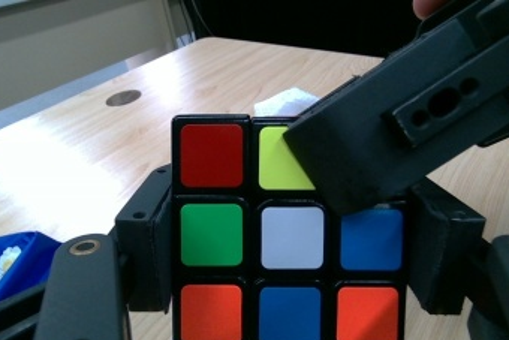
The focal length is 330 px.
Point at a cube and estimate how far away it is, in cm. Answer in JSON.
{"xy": [291, 240], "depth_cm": 7.9}
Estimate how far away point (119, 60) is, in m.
1.658
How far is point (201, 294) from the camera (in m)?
0.082
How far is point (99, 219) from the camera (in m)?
0.261
